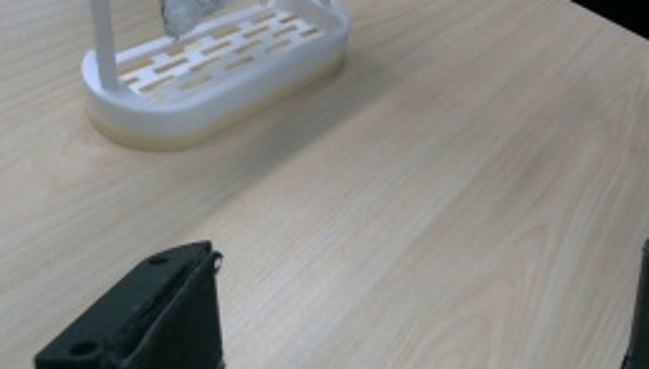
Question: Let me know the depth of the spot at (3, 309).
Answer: Approx. 0.208 metres.

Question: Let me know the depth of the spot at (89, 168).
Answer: Approx. 0.264 metres.

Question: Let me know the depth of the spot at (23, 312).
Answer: Approx. 0.209 metres.

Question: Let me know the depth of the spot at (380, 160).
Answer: Approx. 0.301 metres.

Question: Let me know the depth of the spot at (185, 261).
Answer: Approx. 0.084 metres.

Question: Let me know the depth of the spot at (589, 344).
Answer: Approx. 0.234 metres.

